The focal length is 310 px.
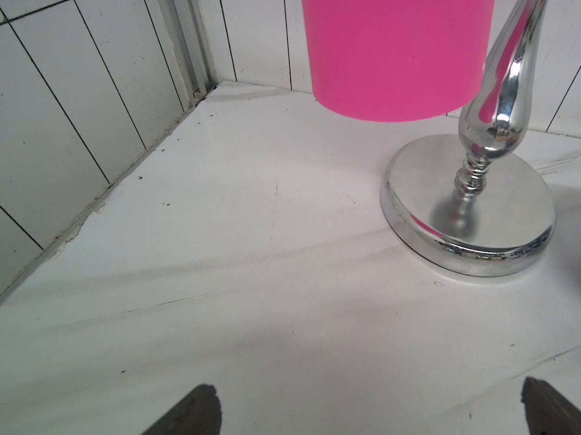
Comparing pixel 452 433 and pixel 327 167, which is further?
pixel 327 167

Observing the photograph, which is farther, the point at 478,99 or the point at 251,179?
the point at 251,179

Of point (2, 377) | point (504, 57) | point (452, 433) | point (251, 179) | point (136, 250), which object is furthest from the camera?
point (251, 179)

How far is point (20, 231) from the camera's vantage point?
272 mm

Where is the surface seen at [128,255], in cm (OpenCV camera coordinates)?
(-10.5, 2.5, 24.1)

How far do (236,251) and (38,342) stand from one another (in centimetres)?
11.0

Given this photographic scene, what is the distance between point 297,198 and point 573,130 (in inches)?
13.36

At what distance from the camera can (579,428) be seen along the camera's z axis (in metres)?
0.058

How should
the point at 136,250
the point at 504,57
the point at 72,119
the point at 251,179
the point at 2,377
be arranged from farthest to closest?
1. the point at 72,119
2. the point at 251,179
3. the point at 136,250
4. the point at 2,377
5. the point at 504,57

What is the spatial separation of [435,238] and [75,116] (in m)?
0.351

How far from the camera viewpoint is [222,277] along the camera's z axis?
221 millimetres

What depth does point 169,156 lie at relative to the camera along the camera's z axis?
31.6cm

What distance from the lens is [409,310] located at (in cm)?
18.7

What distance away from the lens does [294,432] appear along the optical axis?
0.157m

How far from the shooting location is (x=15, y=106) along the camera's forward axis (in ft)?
1.026

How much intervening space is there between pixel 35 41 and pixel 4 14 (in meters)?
0.023

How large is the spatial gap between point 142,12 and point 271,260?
29.5 cm

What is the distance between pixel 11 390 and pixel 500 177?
1.127 ft

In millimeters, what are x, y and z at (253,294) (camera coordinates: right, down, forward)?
(-21, 46, 210)

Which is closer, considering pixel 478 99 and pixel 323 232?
pixel 478 99

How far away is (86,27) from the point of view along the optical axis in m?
0.349

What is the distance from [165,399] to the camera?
17.7 cm

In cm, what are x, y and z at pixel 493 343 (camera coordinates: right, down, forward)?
(12.3, 7.3, 16.7)
